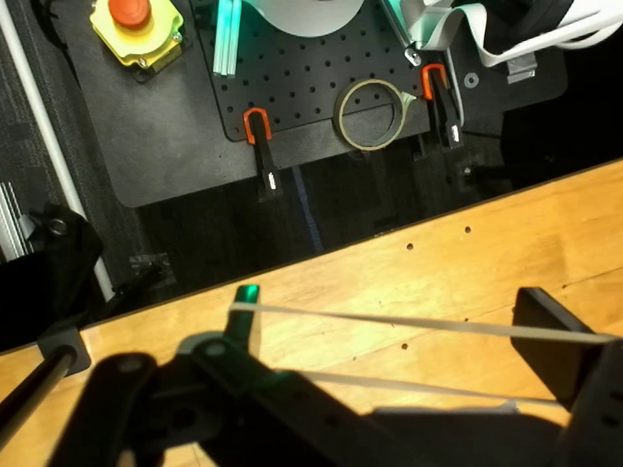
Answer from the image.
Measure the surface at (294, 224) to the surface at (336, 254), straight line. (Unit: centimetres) About 93.0 centimetres
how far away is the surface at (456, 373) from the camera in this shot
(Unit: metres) About 0.654 metres
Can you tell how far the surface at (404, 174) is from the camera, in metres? About 1.565 metres
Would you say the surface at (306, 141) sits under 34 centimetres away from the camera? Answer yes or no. No
